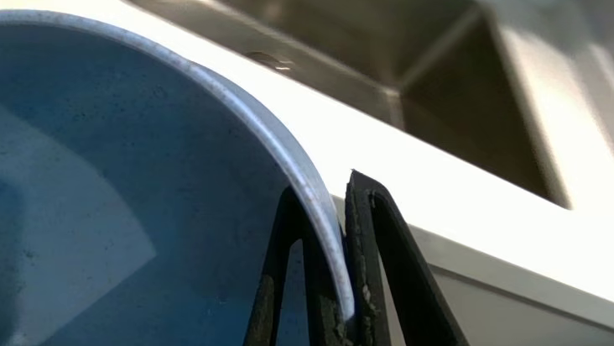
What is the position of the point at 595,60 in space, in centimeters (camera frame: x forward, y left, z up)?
(78.7, -39.9, 15.5)

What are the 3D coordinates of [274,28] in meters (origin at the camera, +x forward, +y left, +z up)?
(0.862, 0.053, 0.221)

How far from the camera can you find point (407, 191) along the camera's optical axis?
47.7cm

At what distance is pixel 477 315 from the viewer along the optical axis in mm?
603

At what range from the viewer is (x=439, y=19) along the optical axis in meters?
0.851

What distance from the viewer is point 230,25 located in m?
0.818

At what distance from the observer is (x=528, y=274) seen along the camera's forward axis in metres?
0.515

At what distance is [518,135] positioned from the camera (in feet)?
2.236

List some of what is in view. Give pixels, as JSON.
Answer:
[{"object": "sink", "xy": [350, 33]}]

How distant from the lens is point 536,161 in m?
0.656

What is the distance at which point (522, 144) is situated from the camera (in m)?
0.674
